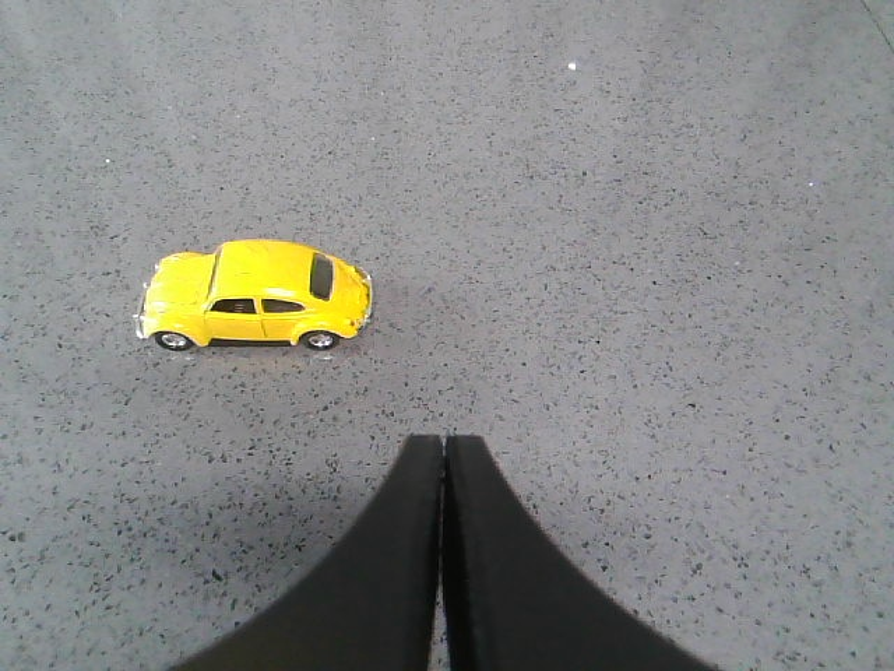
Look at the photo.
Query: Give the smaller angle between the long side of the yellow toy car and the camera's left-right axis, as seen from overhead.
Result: 0°
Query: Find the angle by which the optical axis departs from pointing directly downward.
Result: 34°
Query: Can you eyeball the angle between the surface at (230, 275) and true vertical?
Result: 76°
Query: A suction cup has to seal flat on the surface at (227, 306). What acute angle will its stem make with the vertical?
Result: 71°
